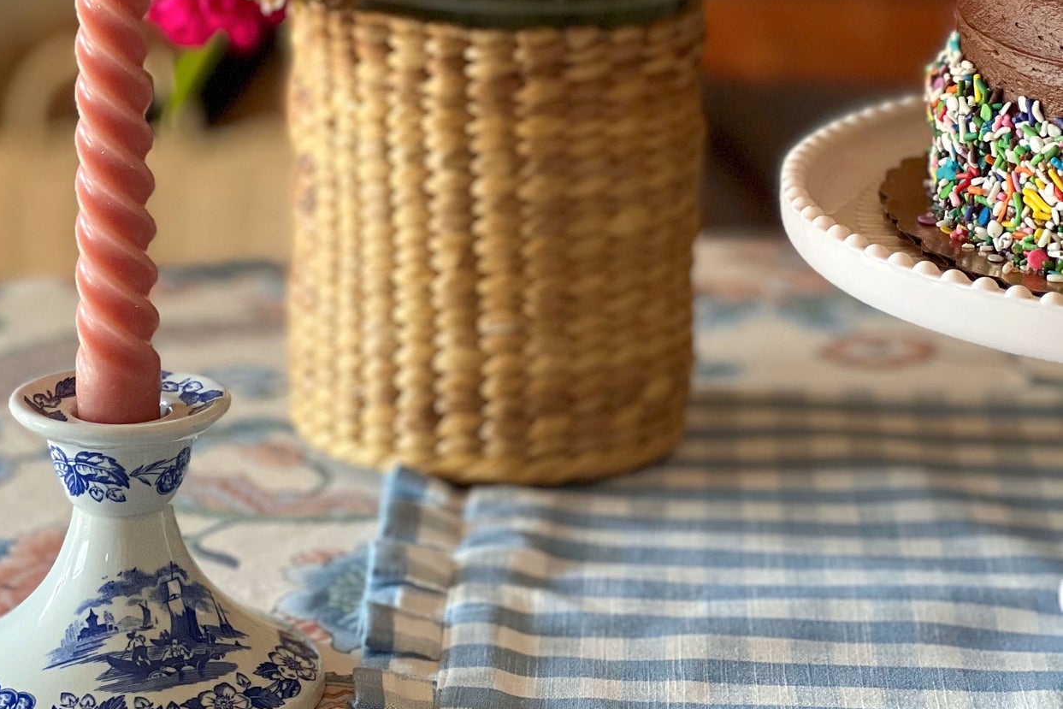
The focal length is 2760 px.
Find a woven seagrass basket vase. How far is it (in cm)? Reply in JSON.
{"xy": [497, 233], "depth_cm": 86.5}
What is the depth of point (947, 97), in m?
0.77
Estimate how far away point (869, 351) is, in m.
1.03
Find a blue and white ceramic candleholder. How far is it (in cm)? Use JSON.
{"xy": [121, 614], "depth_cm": 72.4}
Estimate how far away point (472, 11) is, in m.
0.86
